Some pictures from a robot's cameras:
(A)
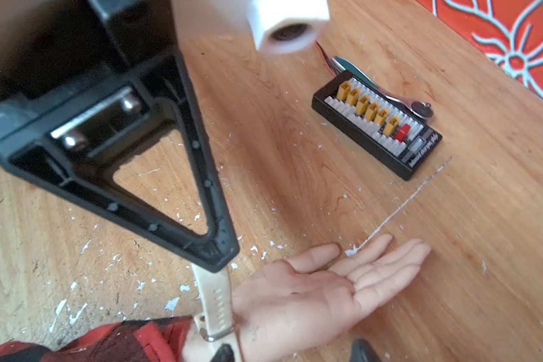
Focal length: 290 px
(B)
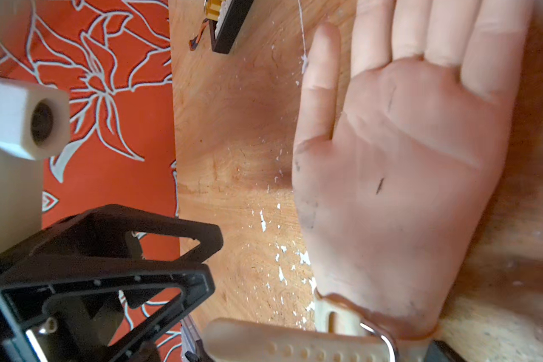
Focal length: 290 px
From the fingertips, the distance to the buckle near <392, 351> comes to 4cm.
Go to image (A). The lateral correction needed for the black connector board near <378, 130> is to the right.
